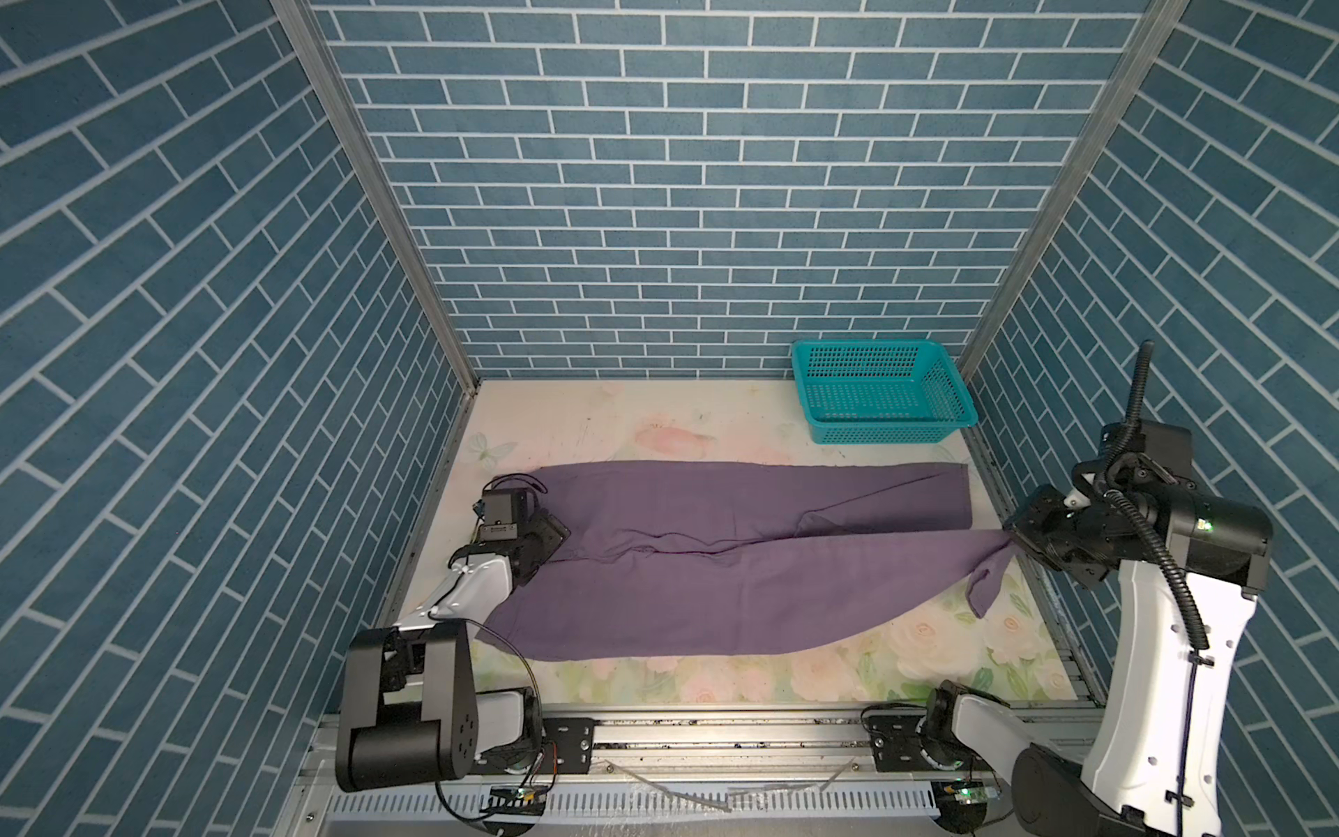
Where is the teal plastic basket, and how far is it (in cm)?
(903, 392), 121.8 cm
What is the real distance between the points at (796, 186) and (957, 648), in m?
0.835
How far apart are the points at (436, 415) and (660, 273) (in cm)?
58.1
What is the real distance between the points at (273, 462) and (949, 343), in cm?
127.0
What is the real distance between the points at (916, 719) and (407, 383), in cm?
106.5
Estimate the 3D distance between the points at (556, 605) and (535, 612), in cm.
3.5
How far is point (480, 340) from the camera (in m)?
1.180
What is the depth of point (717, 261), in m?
1.024
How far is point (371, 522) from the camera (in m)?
0.896
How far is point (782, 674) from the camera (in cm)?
82.4
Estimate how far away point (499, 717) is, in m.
0.594
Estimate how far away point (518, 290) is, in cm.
107.5
